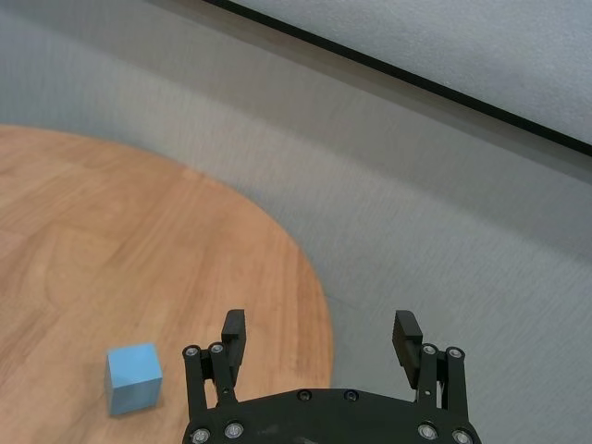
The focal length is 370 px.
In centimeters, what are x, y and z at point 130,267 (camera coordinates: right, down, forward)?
(-16.2, 4.3, 35.6)

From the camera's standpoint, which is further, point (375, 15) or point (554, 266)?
point (554, 266)

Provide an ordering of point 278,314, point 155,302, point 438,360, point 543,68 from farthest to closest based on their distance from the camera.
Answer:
point 543,68
point 278,314
point 155,302
point 438,360

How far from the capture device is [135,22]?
20.74 inches

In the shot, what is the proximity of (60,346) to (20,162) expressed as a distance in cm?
29.8

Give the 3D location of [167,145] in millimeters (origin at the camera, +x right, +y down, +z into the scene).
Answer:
(-208, -128, 593)

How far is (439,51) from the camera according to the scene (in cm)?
42.9

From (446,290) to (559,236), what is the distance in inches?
6.59

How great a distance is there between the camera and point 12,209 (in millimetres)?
370

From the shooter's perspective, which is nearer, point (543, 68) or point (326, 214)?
point (543, 68)

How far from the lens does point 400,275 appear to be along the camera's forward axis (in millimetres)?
571

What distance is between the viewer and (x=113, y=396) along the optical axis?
0.226 metres

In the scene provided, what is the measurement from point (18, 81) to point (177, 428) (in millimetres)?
666

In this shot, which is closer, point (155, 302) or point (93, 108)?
point (155, 302)

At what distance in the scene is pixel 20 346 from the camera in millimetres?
255

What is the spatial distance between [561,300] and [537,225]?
0.125m

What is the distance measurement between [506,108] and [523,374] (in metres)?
0.423

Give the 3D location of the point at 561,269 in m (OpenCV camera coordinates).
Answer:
(0.370, 0.063, 0.503)

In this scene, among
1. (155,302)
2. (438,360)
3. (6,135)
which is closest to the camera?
(438,360)

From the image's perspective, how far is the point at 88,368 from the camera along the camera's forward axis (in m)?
0.257

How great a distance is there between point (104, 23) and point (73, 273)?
413 mm

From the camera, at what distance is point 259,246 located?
0.465 meters

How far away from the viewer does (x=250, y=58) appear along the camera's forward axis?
50.5 cm
